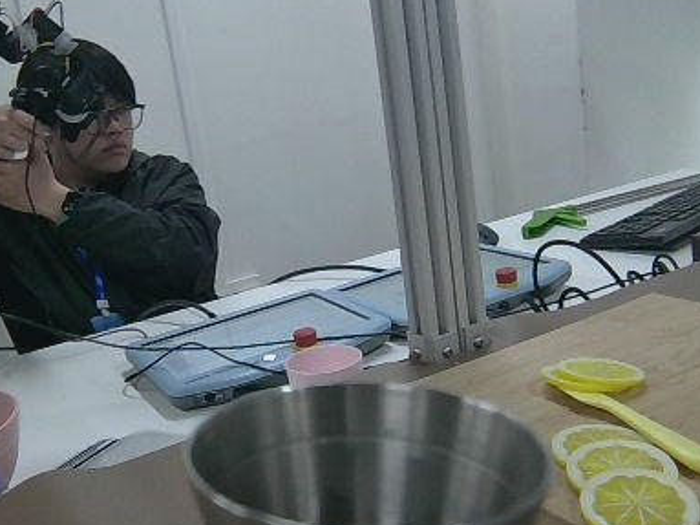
Calculate the distance from the spot at pixel 127,399 to the spot at pixel 437,291.
[A] 10.4 centimeters
[B] 47.5 centimeters
[C] 22.2 centimeters
[D] 4.9 centimeters
Answer:
[B] 47.5 centimeters
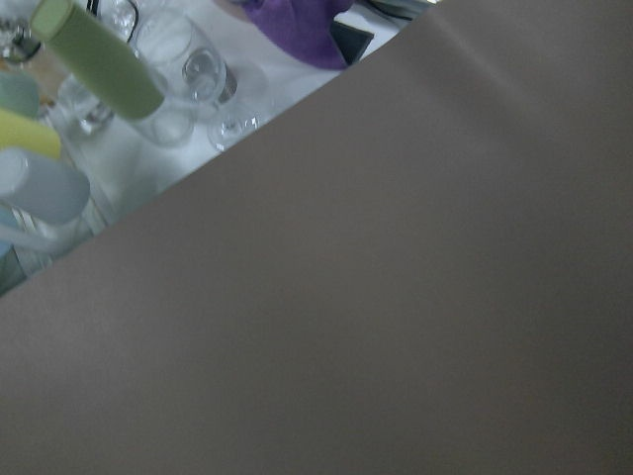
Calculate the distance from the spot at pixel 424,197 to the spot at pixel 27,416.
[A] 82.5 centimeters
[B] 45.5 centimeters
[C] 149.3 centimeters
[D] 25.1 centimeters
Answer:
[B] 45.5 centimeters
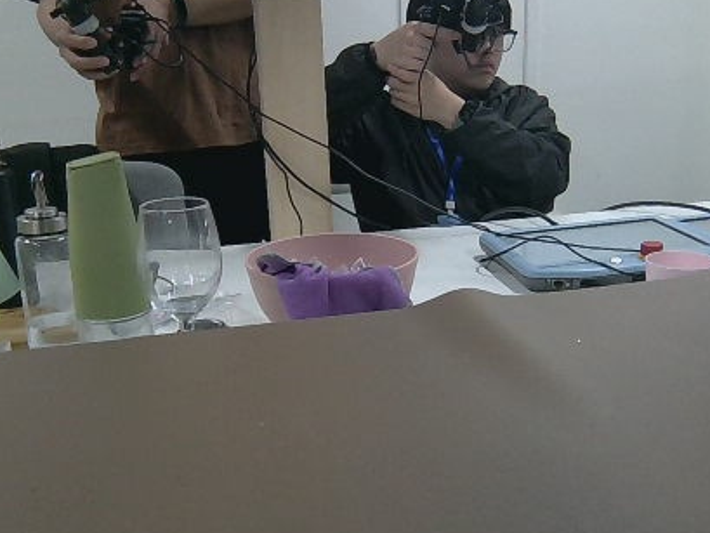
Calculate the distance from the spot at pixel 393,353 to the spot at pixel 280,457.
[A] 136.8 centimeters
[B] 67.9 centimeters
[C] 33.7 centimeters
[D] 16.7 centimeters
Answer:
[D] 16.7 centimeters
